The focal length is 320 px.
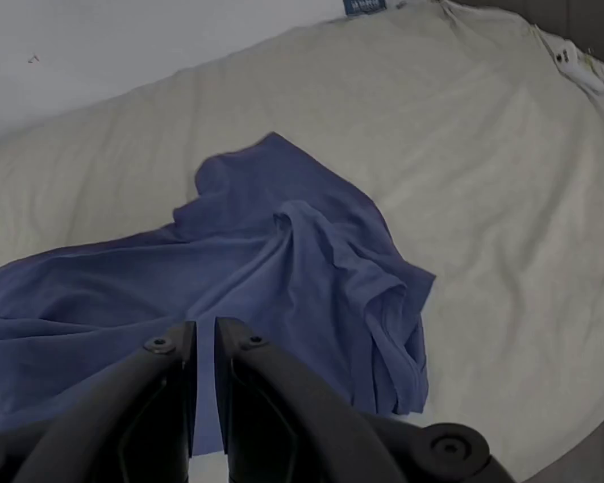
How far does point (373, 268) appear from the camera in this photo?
279mm

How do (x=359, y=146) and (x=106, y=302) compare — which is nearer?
(x=106, y=302)

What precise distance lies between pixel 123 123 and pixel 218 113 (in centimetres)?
27.9

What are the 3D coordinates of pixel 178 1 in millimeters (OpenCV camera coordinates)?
(-376, -814, 828)

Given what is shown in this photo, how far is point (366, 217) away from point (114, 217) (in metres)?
0.347

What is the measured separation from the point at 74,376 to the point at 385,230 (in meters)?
0.345

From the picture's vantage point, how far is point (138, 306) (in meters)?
0.305

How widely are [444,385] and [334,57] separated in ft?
2.296

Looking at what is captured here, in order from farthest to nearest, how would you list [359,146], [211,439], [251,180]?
1. [359,146]
2. [251,180]
3. [211,439]

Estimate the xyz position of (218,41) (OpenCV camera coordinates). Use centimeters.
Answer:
(-26.7, -71.1, 97.1)

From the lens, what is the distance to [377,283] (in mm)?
265

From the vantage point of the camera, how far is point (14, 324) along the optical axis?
0.908ft

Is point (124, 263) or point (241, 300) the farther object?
point (124, 263)

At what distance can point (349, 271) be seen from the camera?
0.282m

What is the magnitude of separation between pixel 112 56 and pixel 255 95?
732 millimetres

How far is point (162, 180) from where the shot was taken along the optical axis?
0.457m

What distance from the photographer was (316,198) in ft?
1.223

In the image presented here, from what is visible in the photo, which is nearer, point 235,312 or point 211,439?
point 211,439

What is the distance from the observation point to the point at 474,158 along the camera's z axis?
1.267 ft

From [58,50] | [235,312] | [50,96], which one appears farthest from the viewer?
[50,96]

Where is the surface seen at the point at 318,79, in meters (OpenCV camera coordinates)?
(0.047, -0.325, 0.612)

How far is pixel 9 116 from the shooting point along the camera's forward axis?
0.882 meters

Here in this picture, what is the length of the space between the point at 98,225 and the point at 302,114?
1.247 feet
